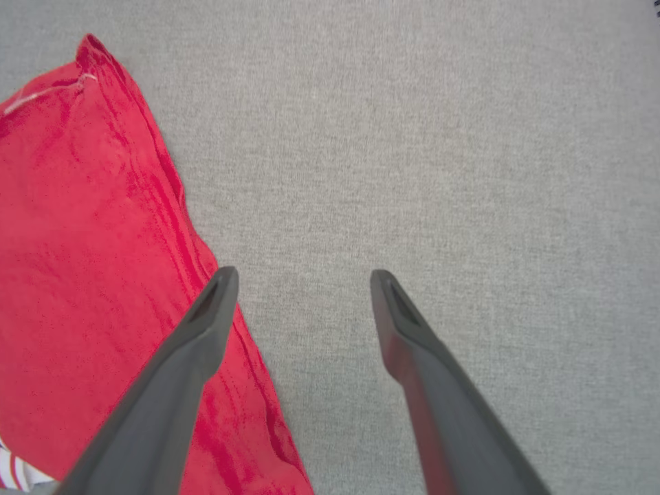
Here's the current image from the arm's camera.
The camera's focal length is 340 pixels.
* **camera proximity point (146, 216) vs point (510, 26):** point (146, 216)
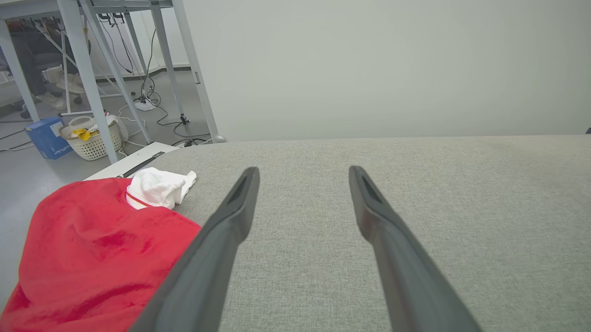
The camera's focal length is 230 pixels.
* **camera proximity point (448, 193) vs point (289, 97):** point (448, 193)
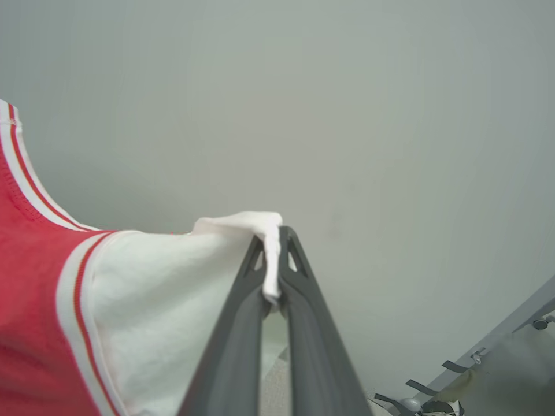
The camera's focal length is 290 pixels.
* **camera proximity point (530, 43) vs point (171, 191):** point (530, 43)
